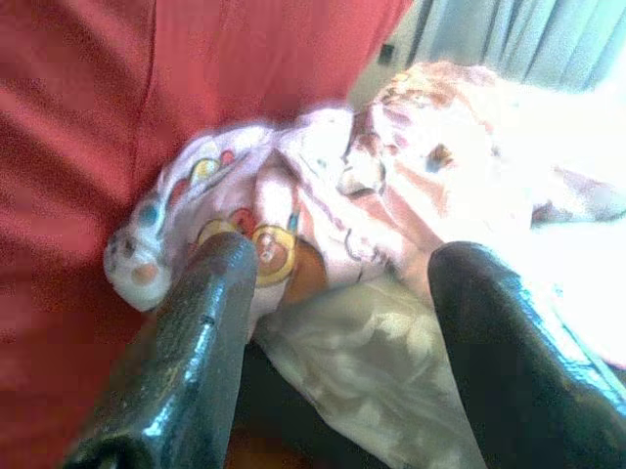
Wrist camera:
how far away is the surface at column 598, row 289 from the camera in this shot 20.1 inches
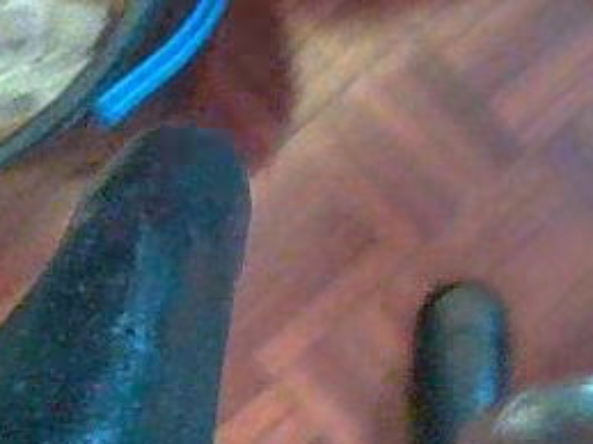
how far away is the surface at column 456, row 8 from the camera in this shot 25.7 inches
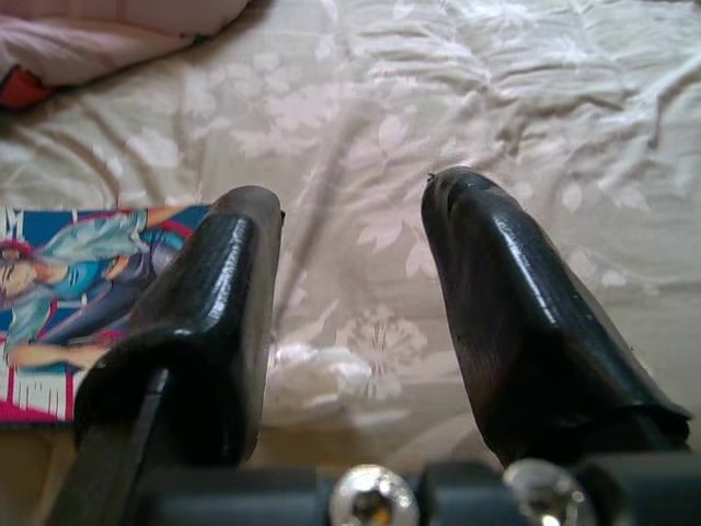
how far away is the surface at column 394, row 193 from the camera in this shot 13.3 inches
